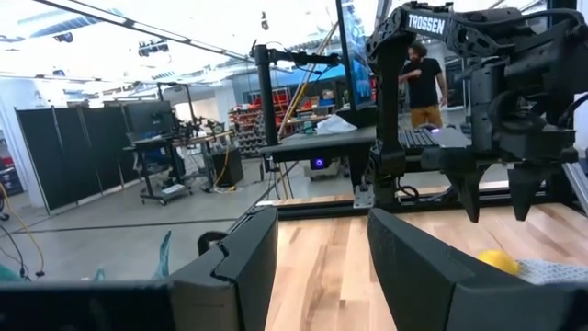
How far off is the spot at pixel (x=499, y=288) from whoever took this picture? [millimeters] 47 millimeters, roughly.
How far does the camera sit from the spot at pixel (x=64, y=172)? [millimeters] That's 4257 millimeters.
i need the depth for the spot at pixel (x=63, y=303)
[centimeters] Approximately 3.5 centimeters.
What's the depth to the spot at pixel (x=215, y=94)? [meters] It's about 5.297 meters away.
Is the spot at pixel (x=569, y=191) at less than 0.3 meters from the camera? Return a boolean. False
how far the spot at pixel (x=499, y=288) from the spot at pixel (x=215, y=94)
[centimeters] Somewhere around 560.9 centimeters.
